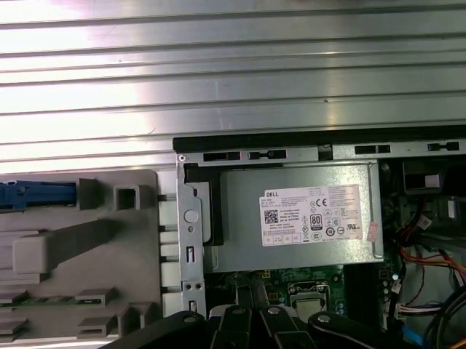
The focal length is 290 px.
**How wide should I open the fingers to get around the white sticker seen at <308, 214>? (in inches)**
I'd say 1.7 inches.

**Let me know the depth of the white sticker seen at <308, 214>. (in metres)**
Estimated at 0.218 metres.

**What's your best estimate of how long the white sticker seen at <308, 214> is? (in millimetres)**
I'd say 76 millimetres.

